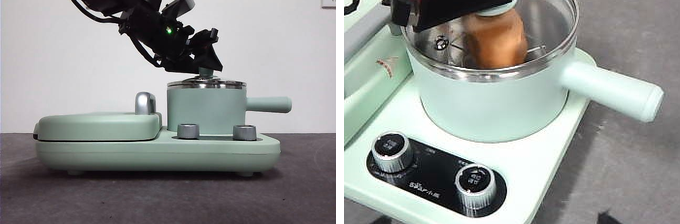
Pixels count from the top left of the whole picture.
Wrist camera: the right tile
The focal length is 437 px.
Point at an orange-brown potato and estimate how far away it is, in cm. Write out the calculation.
Pixel: (498, 39)
Endpoints: (468, 45), (525, 34)
Size in pixels = √((525 − 468)² + (45 − 34)²) = 58 px
True size ≈ 5.2 cm
Distance = focal length × true size ÷ size in pixels = 437 × 5.2 ÷ 58 = 39.2 cm
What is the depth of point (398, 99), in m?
0.45
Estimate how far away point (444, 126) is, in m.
0.41
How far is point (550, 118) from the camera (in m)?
0.41
